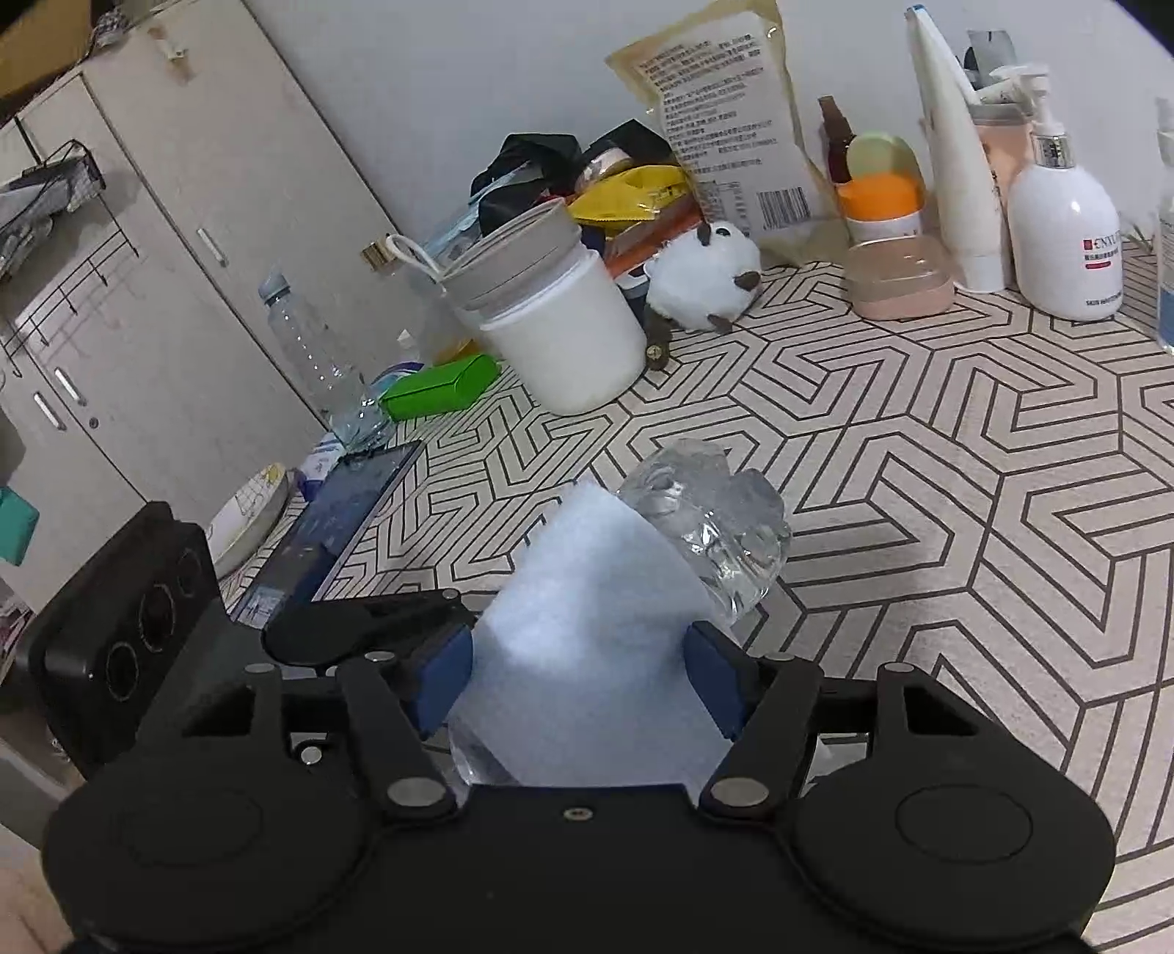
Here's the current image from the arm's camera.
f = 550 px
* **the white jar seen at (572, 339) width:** 9 centimetres
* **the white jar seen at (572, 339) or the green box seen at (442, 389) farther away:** The green box
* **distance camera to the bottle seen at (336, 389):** 53 centimetres
